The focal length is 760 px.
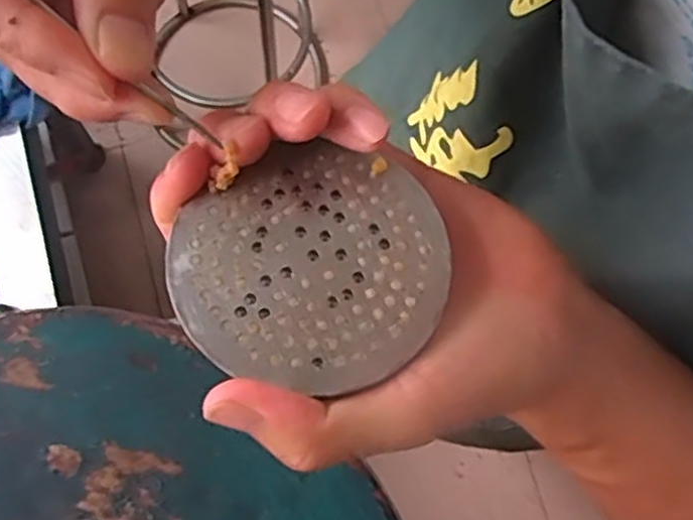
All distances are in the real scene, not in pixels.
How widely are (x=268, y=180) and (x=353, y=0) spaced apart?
1446mm

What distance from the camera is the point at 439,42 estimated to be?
0.39m

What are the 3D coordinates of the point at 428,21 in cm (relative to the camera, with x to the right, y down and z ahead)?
(4.5, -13.0, 41.5)

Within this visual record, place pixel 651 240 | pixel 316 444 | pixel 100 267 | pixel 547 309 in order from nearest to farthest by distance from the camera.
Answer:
pixel 316 444
pixel 547 309
pixel 651 240
pixel 100 267

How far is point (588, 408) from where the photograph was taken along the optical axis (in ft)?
0.85

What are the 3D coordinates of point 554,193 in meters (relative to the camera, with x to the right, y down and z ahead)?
(0.089, -0.028, 0.329)

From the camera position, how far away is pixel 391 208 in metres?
0.24

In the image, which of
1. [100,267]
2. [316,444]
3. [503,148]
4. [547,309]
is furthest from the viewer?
[100,267]

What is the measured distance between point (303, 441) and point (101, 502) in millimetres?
114

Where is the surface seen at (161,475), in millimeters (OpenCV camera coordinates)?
(-69, 81, 280)

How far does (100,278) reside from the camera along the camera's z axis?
109.2 centimetres

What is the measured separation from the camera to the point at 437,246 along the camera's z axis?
0.764 feet

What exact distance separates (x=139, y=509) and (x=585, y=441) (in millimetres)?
162

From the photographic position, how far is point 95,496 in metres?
0.28

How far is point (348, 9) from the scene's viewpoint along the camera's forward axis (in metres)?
1.59

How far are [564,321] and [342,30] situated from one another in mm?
1448

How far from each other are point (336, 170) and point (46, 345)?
13.9 centimetres

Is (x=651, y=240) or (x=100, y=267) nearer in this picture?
(x=651, y=240)

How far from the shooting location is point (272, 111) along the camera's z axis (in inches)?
8.66

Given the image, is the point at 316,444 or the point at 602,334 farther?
the point at 602,334

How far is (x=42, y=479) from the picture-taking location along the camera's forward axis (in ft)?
0.91

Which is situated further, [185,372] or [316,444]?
[185,372]

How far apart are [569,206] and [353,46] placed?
4.468ft
